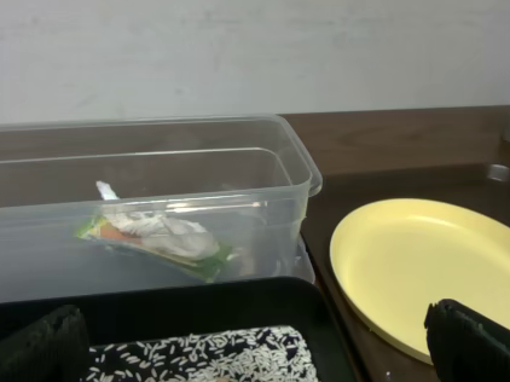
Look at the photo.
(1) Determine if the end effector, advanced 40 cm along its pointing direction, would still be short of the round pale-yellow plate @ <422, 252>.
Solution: No.
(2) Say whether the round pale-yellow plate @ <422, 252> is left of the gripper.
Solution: No.
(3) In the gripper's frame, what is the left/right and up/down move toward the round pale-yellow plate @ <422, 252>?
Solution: 15.1 cm right and 13.7 cm down.
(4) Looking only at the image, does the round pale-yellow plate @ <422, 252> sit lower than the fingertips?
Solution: No.
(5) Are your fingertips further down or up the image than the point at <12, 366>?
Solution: Up.
